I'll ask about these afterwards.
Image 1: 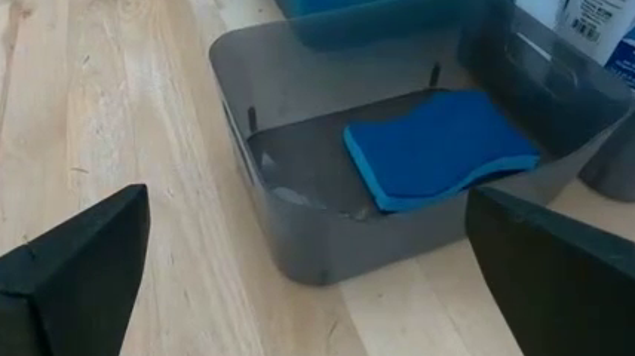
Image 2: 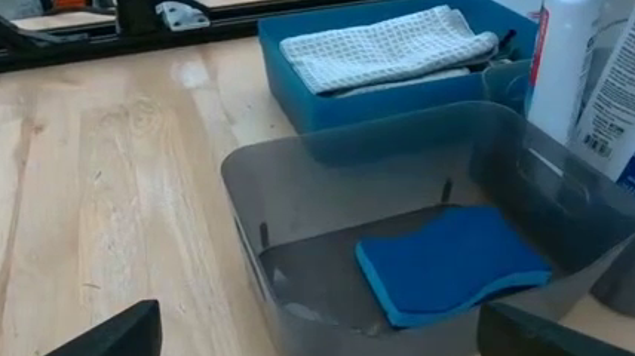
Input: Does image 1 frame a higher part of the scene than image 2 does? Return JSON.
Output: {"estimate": "no"}
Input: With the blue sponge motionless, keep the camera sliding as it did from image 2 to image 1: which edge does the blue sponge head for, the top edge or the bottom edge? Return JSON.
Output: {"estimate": "the top edge"}
